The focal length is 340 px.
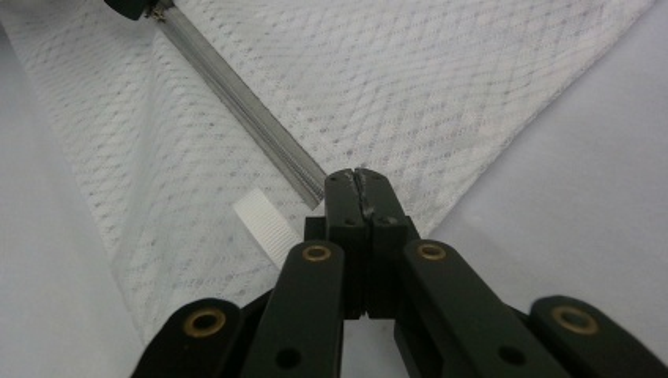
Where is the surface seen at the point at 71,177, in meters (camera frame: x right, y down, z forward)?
(-0.119, -0.005, 0.154)

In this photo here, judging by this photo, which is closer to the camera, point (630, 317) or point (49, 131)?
point (630, 317)

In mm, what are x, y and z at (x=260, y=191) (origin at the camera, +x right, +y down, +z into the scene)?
(-22, 1, 102)

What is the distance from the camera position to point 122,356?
4.25 inches

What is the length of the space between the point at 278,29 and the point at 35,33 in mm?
161

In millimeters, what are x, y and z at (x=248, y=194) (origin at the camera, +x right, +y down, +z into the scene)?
(-25, 2, 102)

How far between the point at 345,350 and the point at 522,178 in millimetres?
75

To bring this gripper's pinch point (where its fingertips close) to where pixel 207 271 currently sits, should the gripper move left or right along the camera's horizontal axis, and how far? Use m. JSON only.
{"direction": "left", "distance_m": 0.044}

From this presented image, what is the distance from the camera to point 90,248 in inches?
5.25

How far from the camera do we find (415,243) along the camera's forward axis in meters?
0.073

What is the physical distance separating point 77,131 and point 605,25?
230mm

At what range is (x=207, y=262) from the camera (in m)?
0.095

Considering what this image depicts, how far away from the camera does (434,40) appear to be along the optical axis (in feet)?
0.463

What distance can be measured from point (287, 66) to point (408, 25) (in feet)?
0.182

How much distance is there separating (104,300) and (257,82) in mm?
101

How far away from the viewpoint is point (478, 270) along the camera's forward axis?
0.098 metres

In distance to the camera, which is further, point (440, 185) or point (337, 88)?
point (337, 88)

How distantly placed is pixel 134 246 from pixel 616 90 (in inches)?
6.55

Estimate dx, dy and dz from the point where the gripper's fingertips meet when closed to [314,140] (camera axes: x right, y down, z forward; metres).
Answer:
(-0.015, -0.023, 0.004)

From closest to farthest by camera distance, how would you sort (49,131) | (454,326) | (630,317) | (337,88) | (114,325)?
(454,326) → (630,317) → (114,325) → (337,88) → (49,131)

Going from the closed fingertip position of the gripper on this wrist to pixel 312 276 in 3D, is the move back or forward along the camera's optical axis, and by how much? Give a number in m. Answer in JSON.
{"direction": "back", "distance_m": 0.049}

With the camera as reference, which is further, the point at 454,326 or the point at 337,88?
the point at 337,88

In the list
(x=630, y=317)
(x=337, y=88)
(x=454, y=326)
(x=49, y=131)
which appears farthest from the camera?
(x=49, y=131)

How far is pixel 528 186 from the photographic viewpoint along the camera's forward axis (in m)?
0.106

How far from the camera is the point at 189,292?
0.093m

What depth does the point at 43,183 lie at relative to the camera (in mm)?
157

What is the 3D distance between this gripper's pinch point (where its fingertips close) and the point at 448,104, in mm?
51
